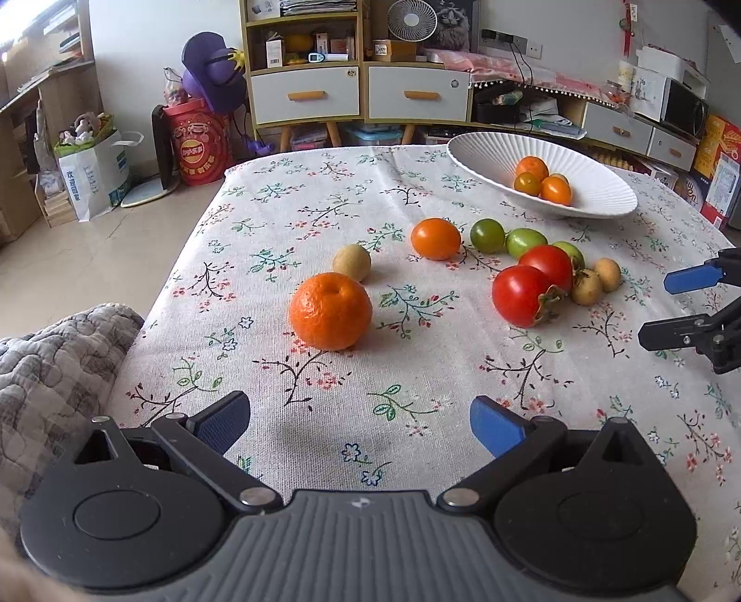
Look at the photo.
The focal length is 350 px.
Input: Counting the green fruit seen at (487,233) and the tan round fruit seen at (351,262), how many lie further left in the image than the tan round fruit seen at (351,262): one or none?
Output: None.
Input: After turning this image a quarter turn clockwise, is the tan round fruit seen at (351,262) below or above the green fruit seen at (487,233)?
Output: Above.
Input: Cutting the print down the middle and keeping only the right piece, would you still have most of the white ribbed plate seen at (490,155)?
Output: Yes.
